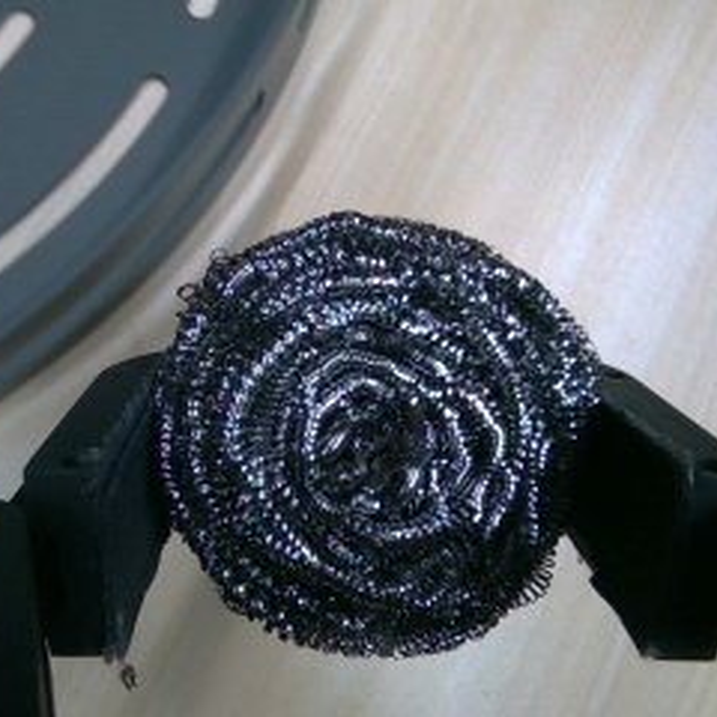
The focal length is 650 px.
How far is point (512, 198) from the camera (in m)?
0.186
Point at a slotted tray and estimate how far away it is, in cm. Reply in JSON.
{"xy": [10, 216], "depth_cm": 16.8}
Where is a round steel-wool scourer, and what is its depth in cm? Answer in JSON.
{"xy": [377, 380], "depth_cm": 7.9}
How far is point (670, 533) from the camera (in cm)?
7.1
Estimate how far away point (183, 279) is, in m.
0.172
